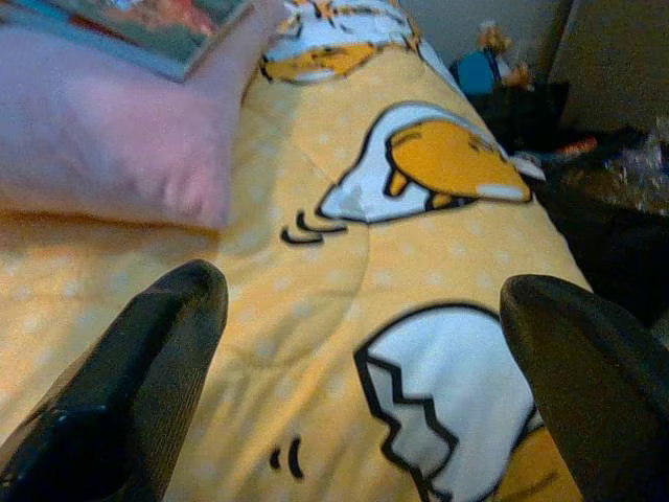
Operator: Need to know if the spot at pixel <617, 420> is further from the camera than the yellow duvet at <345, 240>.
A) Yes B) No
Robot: B) No
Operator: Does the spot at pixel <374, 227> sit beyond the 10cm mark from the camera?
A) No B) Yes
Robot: B) Yes
